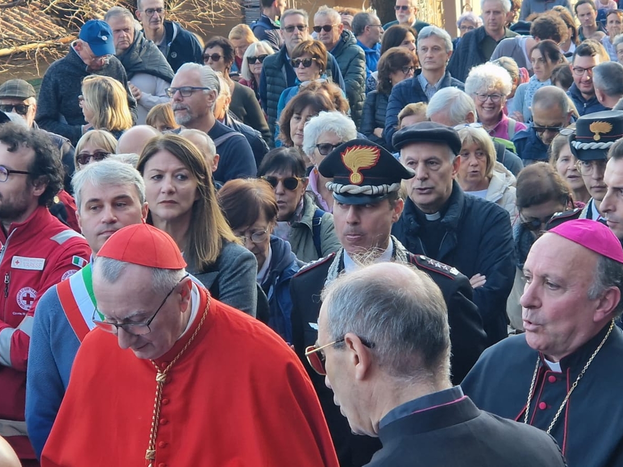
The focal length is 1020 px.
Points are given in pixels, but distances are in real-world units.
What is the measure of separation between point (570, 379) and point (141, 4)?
28.5 ft

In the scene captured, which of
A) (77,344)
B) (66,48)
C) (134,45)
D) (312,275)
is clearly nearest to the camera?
(77,344)

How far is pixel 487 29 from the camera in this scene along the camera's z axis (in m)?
12.2

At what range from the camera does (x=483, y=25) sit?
12.4 meters

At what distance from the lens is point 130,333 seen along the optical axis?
3479 millimetres

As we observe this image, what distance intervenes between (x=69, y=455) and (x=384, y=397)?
1518mm

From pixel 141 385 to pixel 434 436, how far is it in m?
1.49

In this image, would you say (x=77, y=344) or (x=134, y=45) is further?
(x=134, y=45)

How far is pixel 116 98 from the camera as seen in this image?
785cm

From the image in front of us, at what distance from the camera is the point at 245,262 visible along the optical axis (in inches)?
181

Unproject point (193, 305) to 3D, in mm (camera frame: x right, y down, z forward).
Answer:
(-427, 262, 3671)

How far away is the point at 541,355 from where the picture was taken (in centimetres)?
382

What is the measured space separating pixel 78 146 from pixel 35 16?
12.6 meters

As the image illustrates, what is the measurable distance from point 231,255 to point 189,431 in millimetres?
1174

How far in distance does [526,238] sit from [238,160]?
6.95 feet

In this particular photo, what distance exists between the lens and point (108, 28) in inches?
362

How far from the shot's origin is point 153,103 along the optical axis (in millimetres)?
9632

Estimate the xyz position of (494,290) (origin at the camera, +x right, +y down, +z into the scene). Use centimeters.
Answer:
(96, 30, 532)

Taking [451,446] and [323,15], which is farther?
[323,15]

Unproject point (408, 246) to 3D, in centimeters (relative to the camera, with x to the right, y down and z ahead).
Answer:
(53, 7, 553)

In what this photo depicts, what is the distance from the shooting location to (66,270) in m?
4.70

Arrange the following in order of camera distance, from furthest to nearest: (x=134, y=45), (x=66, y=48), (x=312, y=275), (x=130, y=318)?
(x=66, y=48)
(x=134, y=45)
(x=312, y=275)
(x=130, y=318)

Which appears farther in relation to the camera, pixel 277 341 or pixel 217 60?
pixel 217 60
